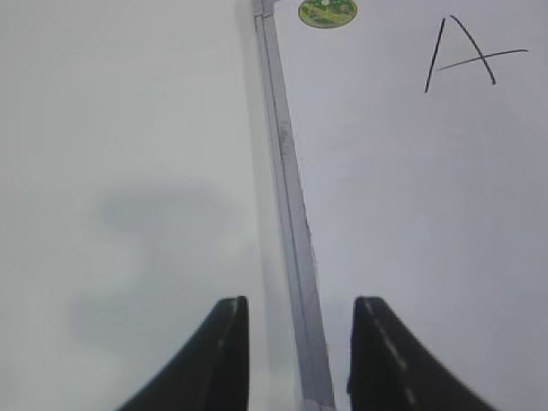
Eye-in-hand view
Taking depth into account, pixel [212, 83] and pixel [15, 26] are 22.4 cm apart.
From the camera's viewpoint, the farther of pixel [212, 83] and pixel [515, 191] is pixel [212, 83].
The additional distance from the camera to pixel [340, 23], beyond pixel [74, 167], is 7.6 cm.
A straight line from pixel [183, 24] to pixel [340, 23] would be 14.9 cm long.
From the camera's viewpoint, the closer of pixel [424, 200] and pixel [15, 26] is pixel [424, 200].
